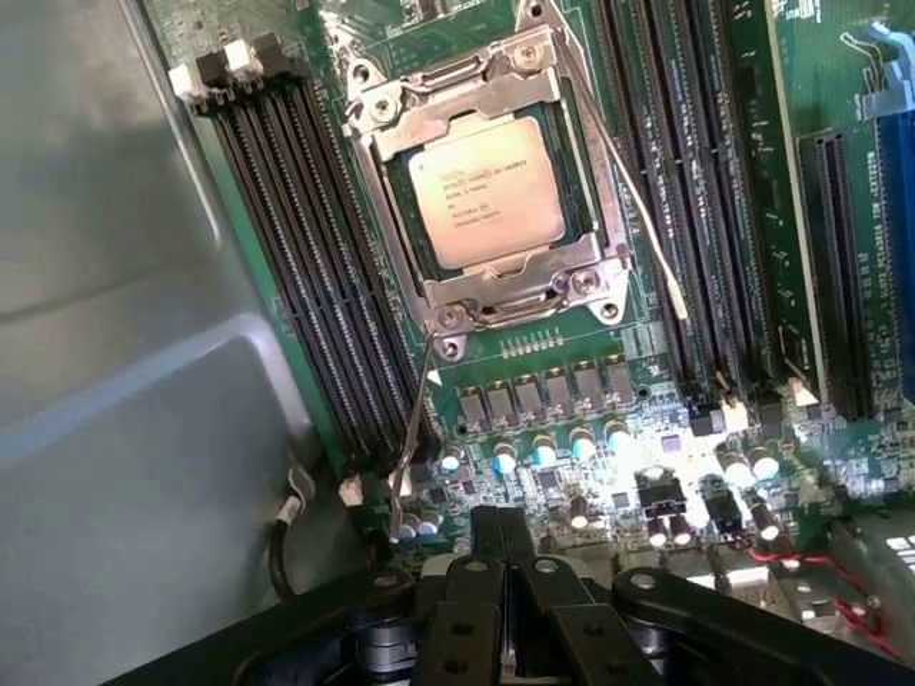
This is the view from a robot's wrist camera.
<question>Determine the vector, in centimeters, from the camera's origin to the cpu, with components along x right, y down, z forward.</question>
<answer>(0.9, -5.0, 17.6)</answer>
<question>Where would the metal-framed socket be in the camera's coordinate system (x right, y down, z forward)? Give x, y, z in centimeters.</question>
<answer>(2.1, -1.9, 18.5)</answer>
